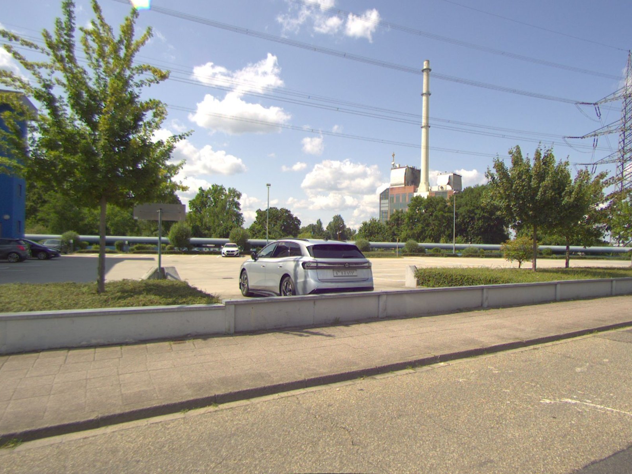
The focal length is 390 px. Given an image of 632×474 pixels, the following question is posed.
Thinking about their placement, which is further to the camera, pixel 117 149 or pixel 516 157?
pixel 516 157

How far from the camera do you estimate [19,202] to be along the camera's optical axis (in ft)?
116

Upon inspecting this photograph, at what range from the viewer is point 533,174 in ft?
39.5

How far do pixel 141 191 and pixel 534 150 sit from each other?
1161 cm

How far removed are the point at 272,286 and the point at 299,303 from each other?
2.18 m

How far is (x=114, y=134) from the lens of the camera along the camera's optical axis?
7060 millimetres

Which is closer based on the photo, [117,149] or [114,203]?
[117,149]

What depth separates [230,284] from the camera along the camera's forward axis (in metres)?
13.2

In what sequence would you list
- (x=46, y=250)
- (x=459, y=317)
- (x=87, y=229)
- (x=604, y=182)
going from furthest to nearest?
(x=87, y=229), (x=46, y=250), (x=604, y=182), (x=459, y=317)

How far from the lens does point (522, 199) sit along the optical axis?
40.2 ft

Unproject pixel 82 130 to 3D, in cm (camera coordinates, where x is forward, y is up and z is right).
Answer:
(730, 185, -423)

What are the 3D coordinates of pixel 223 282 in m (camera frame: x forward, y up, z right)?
(13.91, -1.55, -3.26)

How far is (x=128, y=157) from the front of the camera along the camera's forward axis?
6.83m

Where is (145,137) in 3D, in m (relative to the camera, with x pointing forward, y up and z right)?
(7.43, 1.79, -3.18)

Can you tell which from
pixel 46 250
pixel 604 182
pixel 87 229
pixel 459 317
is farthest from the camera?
pixel 87 229

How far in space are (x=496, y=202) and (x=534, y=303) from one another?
182 inches

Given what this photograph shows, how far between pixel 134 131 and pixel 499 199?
427 inches

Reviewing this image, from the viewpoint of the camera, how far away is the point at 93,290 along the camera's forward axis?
257 inches

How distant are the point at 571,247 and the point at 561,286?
63.4 m

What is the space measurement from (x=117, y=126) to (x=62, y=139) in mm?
967

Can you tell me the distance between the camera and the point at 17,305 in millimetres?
5337

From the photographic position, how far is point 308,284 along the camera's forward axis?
7.75 meters
